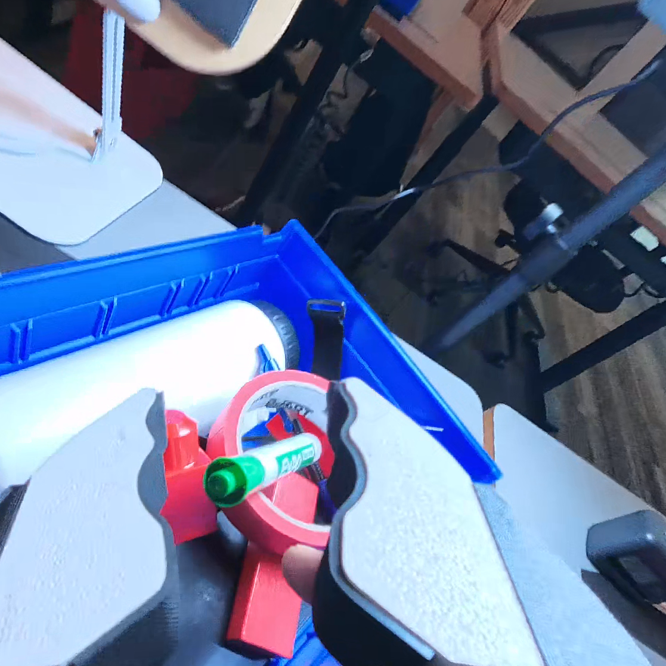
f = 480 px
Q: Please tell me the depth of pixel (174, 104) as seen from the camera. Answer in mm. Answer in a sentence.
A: The estimated depth of pixel (174, 104) from the camera is 1813 mm.
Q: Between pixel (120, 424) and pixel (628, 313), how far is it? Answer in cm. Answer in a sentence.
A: The straight-line distance between pixel (628, 313) and pixel (120, 424) is 402.7 cm.
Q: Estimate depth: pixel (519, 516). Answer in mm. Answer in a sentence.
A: Pixel (519, 516) lies at roughly 455 mm from the camera.
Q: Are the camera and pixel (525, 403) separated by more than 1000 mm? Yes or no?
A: Yes
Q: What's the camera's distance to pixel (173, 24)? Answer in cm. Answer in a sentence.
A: The distance from the camera to pixel (173, 24) is 28.7 cm.
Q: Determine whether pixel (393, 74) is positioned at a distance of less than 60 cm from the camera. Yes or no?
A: No
